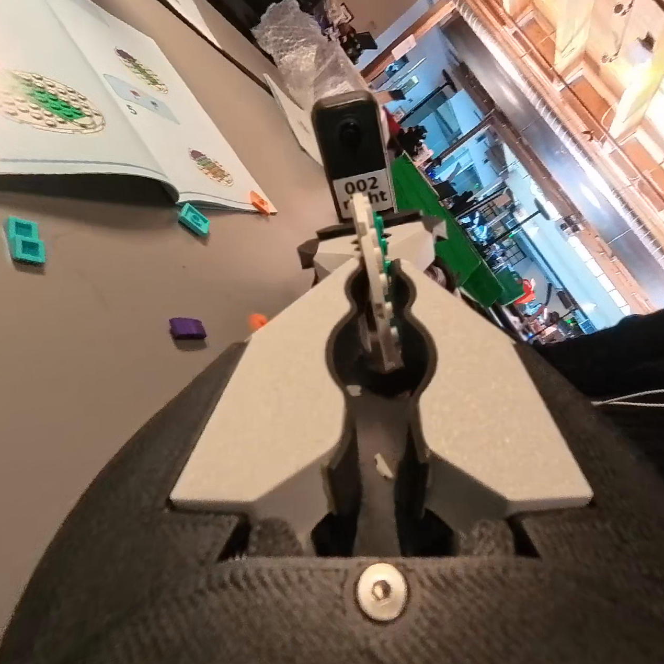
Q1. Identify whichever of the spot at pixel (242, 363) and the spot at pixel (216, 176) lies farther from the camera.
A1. The spot at pixel (216, 176)

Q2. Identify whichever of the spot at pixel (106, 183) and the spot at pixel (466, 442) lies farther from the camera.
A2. The spot at pixel (106, 183)

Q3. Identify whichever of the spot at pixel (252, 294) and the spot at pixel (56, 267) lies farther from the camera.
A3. The spot at pixel (252, 294)

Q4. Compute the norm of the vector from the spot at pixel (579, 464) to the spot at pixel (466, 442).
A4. Approx. 1.9 centimetres

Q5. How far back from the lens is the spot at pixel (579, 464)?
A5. Approx. 6.6 centimetres

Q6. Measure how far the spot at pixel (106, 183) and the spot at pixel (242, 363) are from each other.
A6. Approx. 16.0 centimetres

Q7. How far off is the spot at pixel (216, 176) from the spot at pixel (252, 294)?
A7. Approx. 10.2 centimetres

